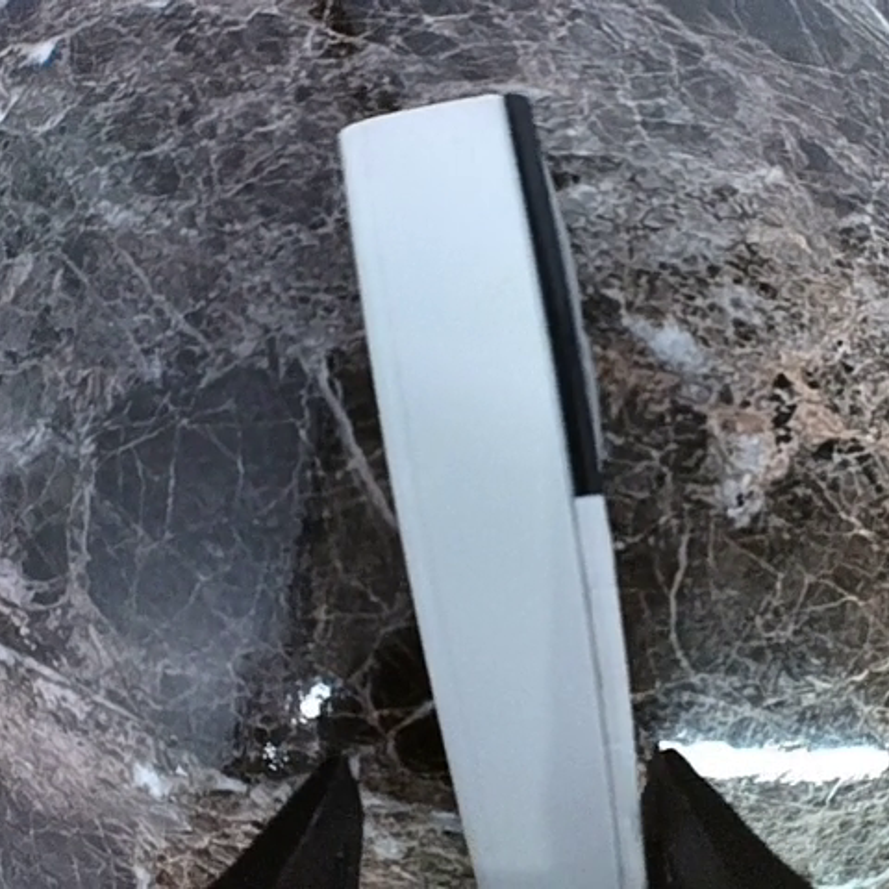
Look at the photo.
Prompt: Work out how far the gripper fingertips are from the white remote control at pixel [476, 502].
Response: The fingertips are 52 mm from the white remote control at pixel [476, 502].

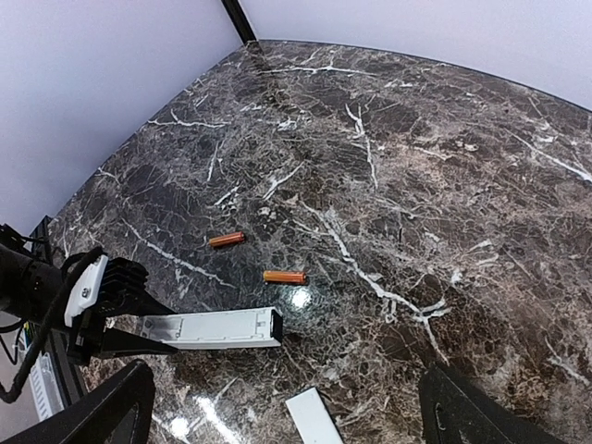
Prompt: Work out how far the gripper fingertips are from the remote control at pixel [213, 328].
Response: The fingertips are 179 mm from the remote control at pixel [213, 328].

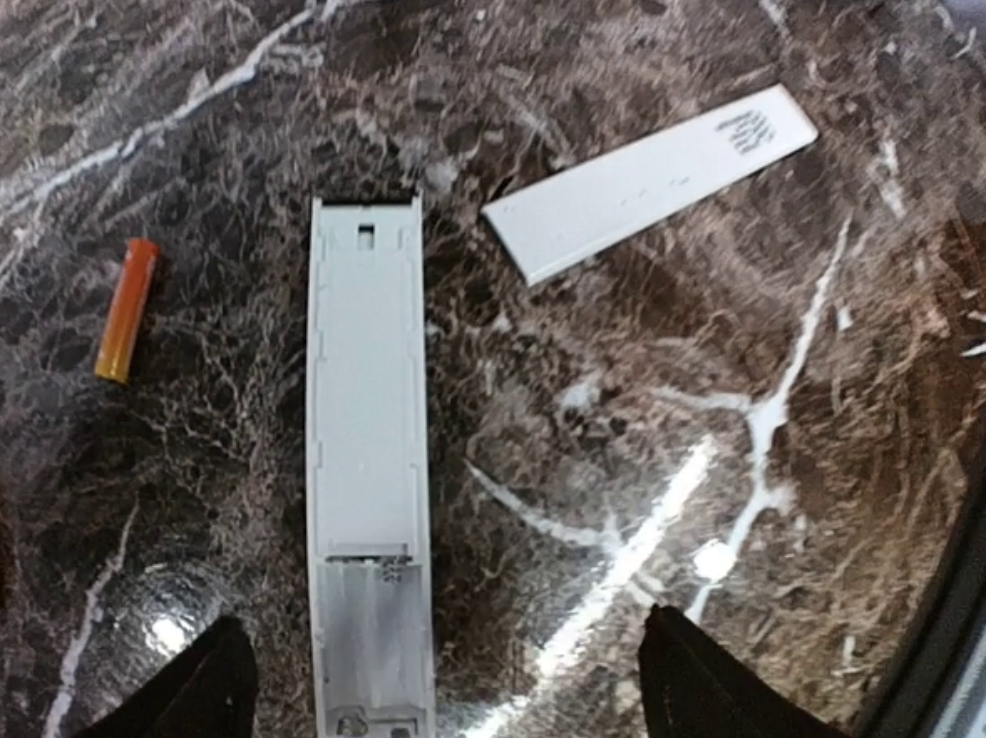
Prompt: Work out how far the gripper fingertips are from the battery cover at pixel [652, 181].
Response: The fingertips are 156 mm from the battery cover at pixel [652, 181].

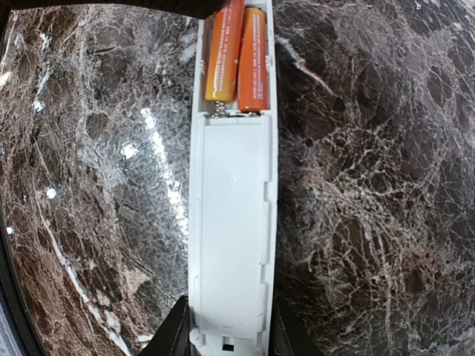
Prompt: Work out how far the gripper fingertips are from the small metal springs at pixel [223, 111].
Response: The fingertips are 75 mm from the small metal springs at pixel [223, 111].

